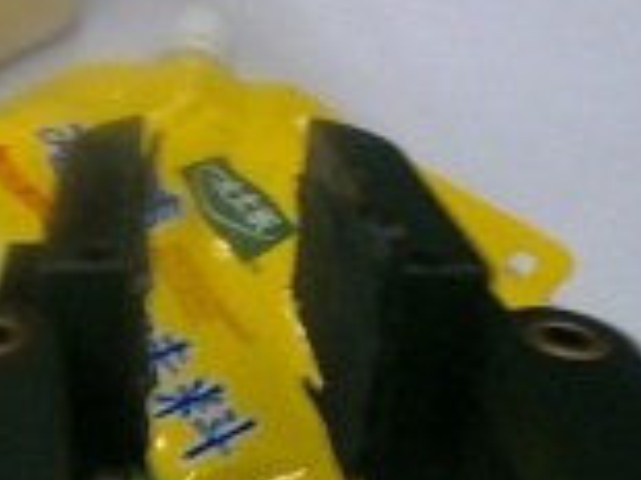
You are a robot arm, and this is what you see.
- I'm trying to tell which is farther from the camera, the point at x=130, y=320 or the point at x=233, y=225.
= point at x=233, y=225
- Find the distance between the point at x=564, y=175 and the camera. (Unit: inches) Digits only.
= 11.2
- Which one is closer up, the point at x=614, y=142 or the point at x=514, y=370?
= point at x=514, y=370
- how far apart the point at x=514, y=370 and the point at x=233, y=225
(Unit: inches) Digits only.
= 6.6
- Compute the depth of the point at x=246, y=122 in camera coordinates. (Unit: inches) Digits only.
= 10.2
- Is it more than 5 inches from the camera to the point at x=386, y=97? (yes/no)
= yes
